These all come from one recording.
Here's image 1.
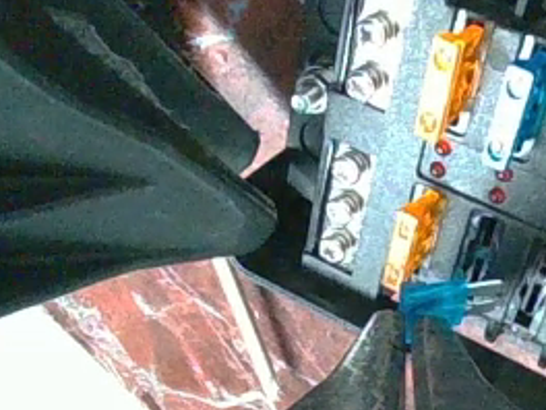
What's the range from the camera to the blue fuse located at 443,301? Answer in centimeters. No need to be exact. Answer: 14
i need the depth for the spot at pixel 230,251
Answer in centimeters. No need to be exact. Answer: 17
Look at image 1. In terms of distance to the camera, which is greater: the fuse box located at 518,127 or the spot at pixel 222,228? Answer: spot at pixel 222,228
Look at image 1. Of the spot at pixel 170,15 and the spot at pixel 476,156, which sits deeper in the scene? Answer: spot at pixel 170,15
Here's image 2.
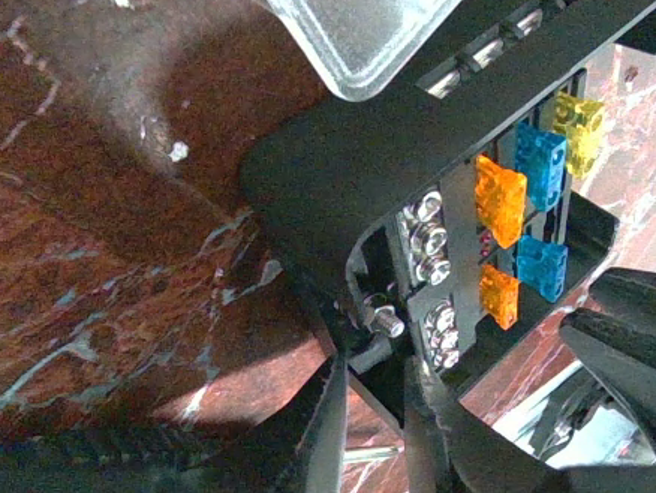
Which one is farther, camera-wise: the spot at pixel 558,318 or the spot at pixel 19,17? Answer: spot at pixel 558,318
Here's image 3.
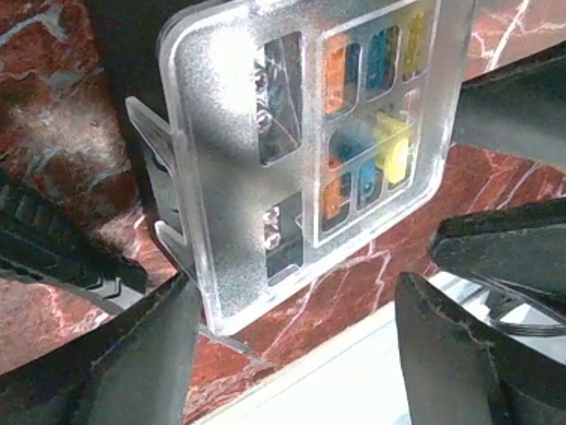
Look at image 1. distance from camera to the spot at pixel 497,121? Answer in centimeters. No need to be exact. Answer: 13
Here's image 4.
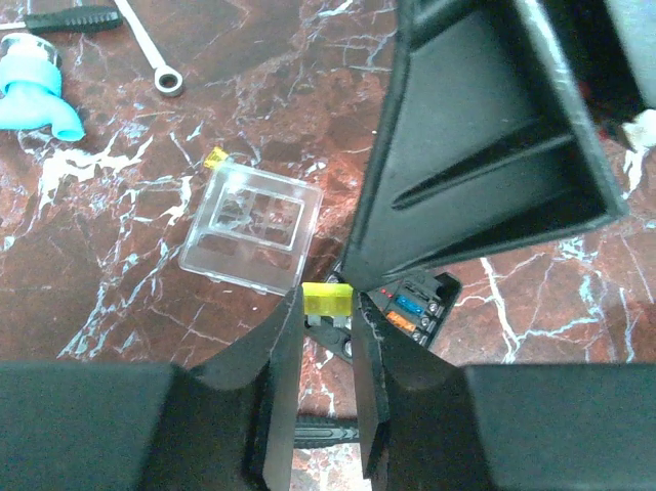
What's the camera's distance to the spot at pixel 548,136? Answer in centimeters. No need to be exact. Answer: 9
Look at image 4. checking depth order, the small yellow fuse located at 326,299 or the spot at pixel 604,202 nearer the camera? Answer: spot at pixel 604,202
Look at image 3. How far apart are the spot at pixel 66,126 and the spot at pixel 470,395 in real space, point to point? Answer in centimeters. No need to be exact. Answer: 10
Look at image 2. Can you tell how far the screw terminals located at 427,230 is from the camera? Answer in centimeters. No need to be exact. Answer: 11
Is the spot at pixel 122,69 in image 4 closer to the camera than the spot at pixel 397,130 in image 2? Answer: No
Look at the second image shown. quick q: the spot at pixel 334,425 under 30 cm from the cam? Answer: Yes
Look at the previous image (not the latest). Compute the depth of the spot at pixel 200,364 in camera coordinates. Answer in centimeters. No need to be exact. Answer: 22
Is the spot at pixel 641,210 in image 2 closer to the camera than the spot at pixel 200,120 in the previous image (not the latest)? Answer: No
